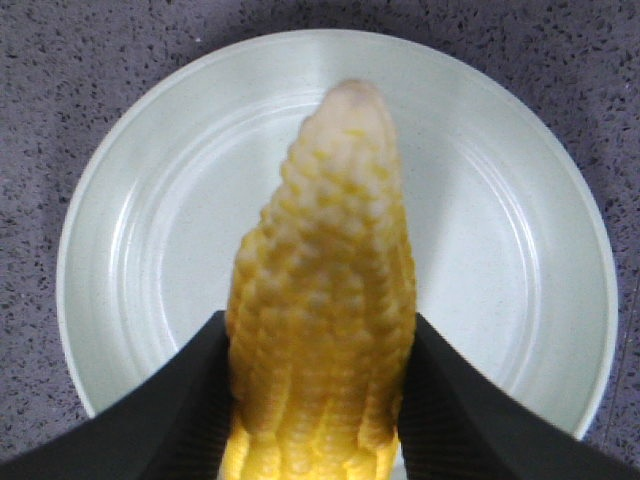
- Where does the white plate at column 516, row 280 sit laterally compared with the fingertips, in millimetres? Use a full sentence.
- The side offset from the fingertips to the white plate at column 516, row 280 works out to 73 mm right.
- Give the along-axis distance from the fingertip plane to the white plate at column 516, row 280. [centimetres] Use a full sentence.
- In the gripper's forward direction, the gap from the tips to the white plate at column 516, row 280 measures 6.0 cm.
